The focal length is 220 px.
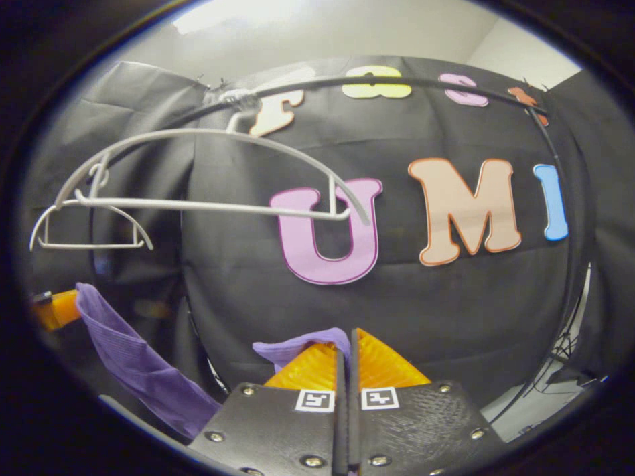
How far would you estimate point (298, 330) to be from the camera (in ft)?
1.814

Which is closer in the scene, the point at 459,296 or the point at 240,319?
the point at 459,296

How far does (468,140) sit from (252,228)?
703 mm

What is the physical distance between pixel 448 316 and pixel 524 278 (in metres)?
0.287

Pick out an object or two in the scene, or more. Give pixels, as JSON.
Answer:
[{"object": "cloth", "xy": [297, 349]}]

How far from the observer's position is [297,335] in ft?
1.812

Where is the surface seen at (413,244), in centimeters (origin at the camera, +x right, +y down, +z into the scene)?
(23.3, 1.6, 48.4)

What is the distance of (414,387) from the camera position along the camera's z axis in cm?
5.8

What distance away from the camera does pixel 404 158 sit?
48.7 cm

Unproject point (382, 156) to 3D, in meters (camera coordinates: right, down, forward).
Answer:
(0.162, -0.243, 0.502)

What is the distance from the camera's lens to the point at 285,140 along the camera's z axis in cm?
57.6

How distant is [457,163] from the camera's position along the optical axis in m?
0.453

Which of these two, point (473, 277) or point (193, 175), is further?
point (193, 175)

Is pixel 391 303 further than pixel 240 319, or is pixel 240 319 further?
pixel 240 319

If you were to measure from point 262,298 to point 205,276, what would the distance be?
0.184 m

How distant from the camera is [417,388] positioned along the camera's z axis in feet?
0.187

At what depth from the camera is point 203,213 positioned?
564mm

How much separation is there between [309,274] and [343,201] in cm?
23.5
